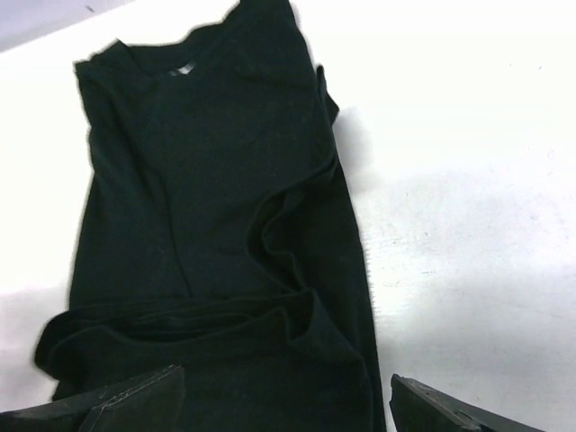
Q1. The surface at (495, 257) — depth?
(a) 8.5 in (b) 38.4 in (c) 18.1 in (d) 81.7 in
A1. a

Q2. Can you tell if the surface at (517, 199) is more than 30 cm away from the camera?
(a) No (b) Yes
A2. a

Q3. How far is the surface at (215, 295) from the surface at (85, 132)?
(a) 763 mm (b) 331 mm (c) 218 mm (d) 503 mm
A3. c

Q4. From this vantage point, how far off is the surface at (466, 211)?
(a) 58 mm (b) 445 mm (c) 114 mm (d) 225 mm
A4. d

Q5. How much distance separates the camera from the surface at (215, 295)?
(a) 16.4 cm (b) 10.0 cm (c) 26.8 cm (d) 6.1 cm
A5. c

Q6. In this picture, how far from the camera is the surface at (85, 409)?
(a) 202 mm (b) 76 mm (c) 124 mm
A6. b

